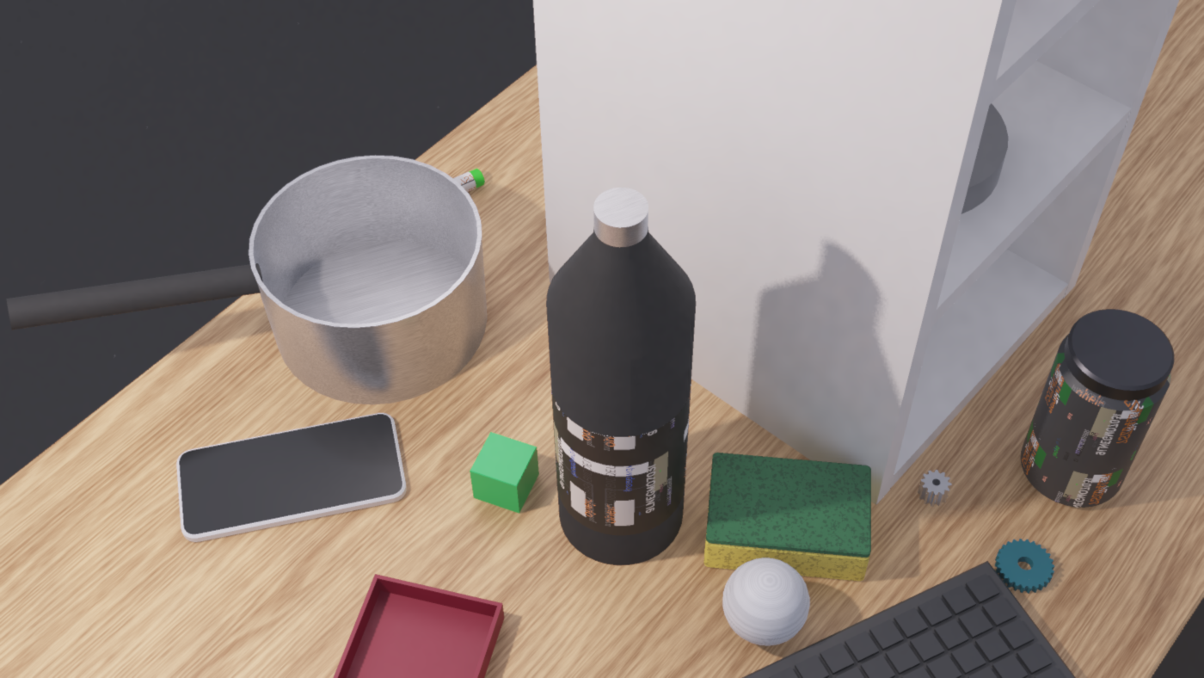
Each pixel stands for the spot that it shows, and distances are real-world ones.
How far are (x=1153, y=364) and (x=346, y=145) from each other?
1597 mm

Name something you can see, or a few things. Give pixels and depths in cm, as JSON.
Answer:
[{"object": "ball", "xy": [765, 601], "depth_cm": 95.3}, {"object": "phone", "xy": [289, 477], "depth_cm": 106.9}]

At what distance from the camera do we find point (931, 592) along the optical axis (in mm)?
1000

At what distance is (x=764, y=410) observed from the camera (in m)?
1.085

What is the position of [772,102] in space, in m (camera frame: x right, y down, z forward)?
(0.099, -0.138, 0.870)

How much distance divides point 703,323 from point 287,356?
0.312 metres

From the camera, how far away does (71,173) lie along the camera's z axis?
2298 mm

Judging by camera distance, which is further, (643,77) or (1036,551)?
(1036,551)

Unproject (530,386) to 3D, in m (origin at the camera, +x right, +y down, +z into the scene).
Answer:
(-0.054, 0.036, 1.127)

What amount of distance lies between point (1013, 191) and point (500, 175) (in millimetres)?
463

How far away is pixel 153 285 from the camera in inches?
41.42

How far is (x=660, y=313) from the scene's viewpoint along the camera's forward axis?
845 mm

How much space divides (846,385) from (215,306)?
134.2 centimetres

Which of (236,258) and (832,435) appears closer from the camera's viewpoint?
(832,435)

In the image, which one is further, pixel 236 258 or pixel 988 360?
pixel 236 258

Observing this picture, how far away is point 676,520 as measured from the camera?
40.41 inches

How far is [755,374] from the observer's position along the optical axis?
1064 millimetres

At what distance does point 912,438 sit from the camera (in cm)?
107.4
